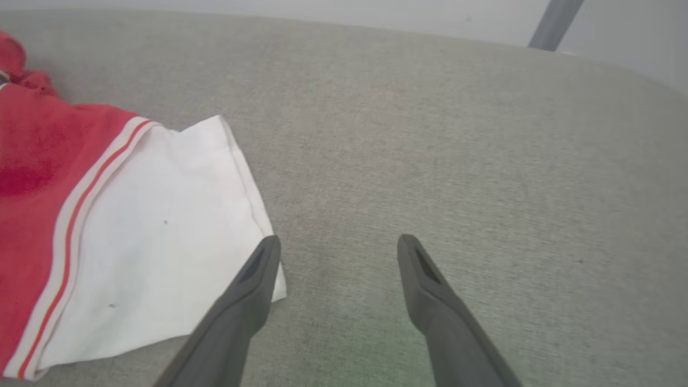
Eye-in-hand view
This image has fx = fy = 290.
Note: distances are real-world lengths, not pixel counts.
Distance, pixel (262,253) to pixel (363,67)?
218 millimetres.
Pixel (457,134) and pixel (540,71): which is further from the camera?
Pixel (540,71).
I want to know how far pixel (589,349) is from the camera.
145 millimetres.
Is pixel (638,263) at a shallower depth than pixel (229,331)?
No.
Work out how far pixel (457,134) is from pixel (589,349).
148 millimetres.
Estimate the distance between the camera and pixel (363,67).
261 millimetres.
